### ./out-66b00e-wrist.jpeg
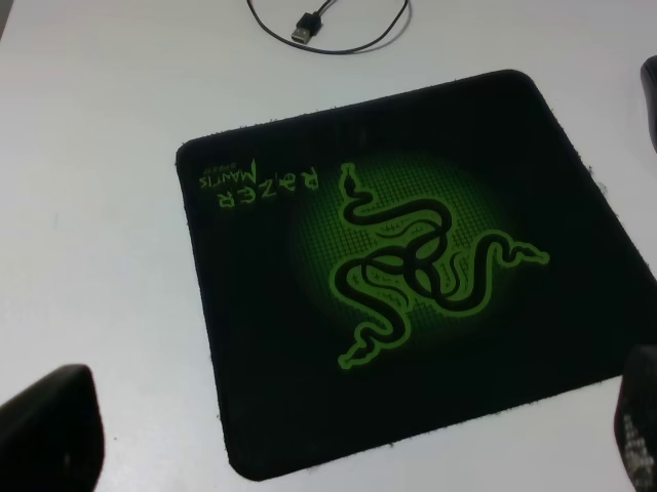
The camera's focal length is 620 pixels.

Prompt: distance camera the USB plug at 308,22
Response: 20 inches

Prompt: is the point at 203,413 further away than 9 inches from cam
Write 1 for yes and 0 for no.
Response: 1

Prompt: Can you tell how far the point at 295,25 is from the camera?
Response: 21 inches

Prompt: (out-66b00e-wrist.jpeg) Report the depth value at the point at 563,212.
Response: 17 inches

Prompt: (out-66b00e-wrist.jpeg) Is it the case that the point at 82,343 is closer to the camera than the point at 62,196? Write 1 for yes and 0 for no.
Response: 1

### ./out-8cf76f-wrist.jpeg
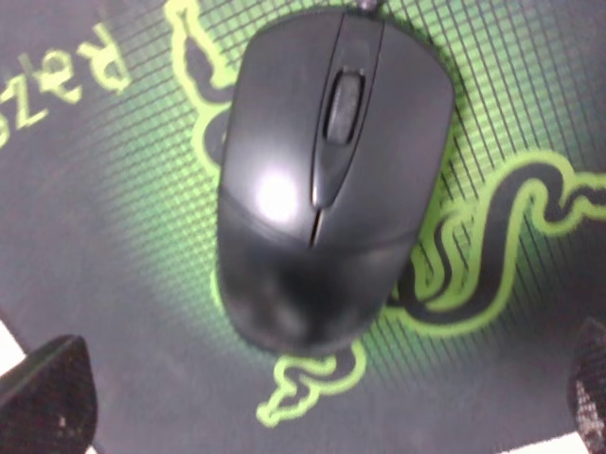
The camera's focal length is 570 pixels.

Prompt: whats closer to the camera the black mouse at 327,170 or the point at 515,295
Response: The black mouse at 327,170

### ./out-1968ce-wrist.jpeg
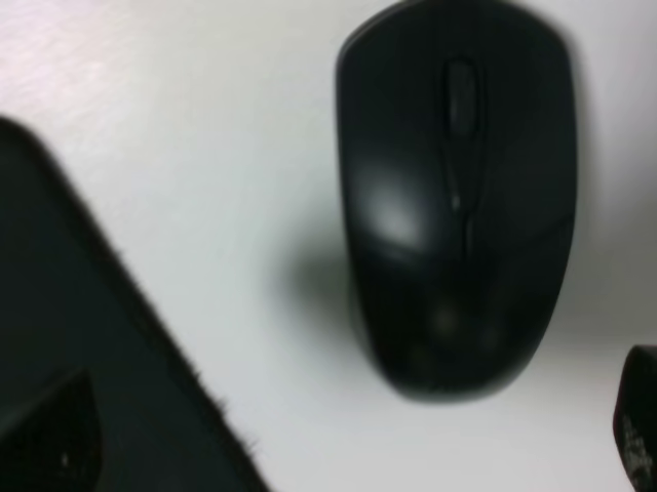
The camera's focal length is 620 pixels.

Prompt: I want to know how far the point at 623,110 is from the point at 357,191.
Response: 3 inches

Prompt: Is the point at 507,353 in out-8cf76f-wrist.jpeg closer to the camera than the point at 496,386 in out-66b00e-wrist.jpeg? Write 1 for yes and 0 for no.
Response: 1

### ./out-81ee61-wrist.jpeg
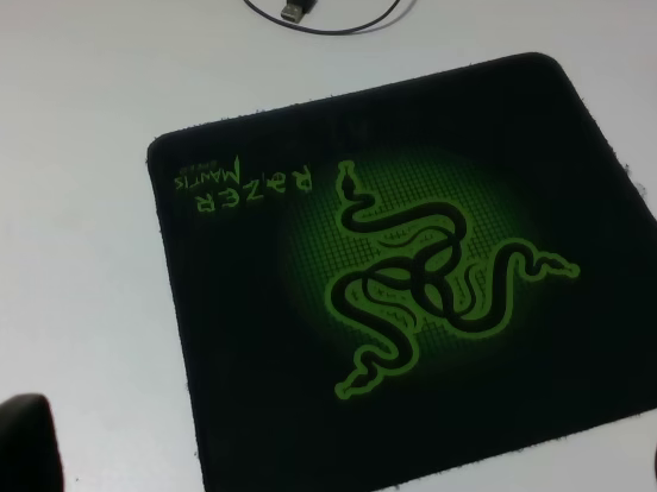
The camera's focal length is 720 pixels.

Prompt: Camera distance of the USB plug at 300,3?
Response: 20 inches

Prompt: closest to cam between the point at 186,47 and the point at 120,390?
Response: The point at 120,390

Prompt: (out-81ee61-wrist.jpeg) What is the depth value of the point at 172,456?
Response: 14 inches

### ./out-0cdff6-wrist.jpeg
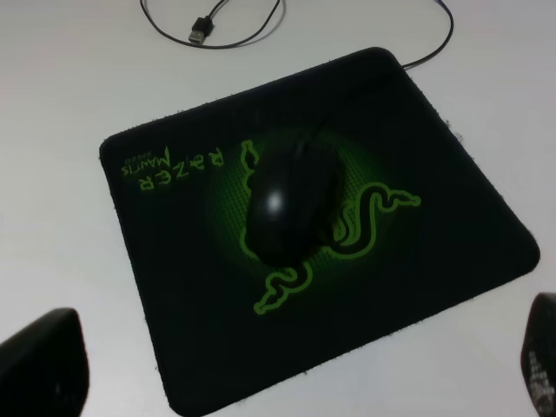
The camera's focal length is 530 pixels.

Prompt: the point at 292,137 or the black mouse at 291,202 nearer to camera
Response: The black mouse at 291,202

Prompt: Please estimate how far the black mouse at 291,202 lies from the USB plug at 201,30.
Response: 9 inches

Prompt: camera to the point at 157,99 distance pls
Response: 19 inches

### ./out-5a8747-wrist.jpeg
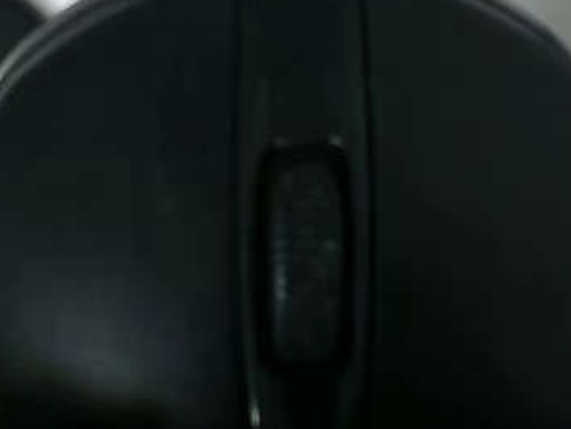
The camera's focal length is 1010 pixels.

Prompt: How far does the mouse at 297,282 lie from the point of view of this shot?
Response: 3 inches

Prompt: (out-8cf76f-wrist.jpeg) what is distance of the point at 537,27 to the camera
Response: 6 inches

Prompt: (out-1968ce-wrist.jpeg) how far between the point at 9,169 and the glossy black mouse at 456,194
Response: 5 inches

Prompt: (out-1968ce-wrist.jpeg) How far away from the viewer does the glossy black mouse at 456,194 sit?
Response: 6 inches

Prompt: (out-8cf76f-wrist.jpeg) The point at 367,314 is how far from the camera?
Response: 6 inches

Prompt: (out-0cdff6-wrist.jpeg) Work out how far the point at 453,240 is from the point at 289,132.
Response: 6 inches

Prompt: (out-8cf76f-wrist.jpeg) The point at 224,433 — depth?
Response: 9 inches

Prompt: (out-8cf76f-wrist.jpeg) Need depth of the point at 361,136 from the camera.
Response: 6 inches

